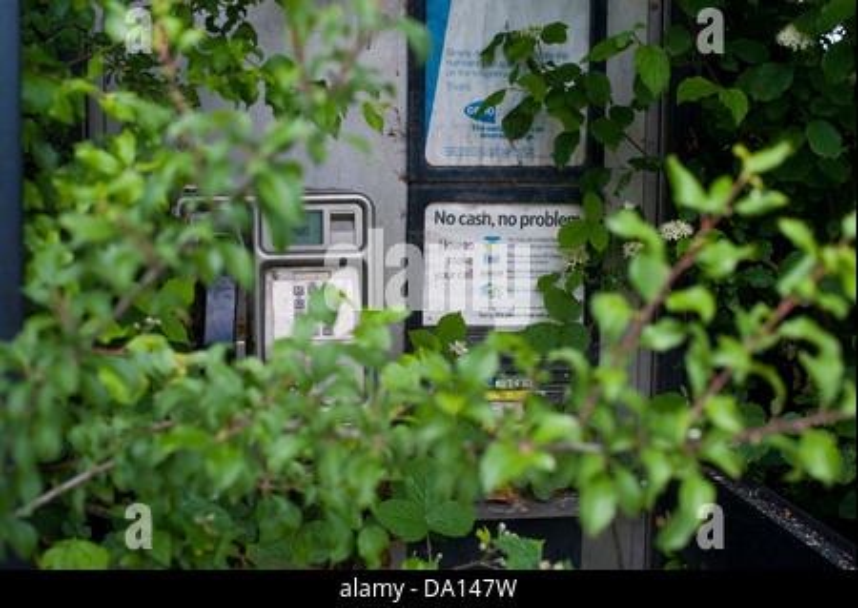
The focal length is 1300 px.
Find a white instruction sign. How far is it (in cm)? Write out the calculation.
Pixel: (490, 260)
Endpoints: (424, 294), (582, 216)
Size in the image = √((582 − 424)² + (294 − 216)²) = 176 px
True size ≈ 22.5 cm
Distance from the camera = focal length × true size ÷ size in the image = 1300 × 22.5 ÷ 176 = 166.2 cm
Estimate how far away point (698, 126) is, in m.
1.618
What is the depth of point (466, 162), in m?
1.643
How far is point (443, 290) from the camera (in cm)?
165.6
